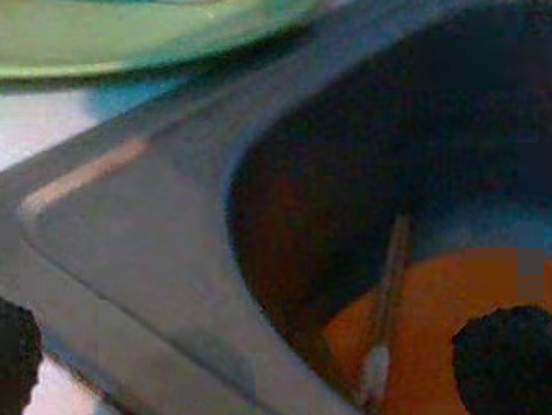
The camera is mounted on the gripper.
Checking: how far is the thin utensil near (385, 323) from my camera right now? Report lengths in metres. ~0.375 m
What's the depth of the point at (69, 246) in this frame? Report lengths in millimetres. ~176 mm
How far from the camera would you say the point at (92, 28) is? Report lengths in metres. ~0.286 m
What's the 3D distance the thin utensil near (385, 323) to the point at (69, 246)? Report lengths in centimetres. ~23.7 cm
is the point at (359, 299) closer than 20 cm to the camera no
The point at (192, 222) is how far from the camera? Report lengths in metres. ~0.193 m
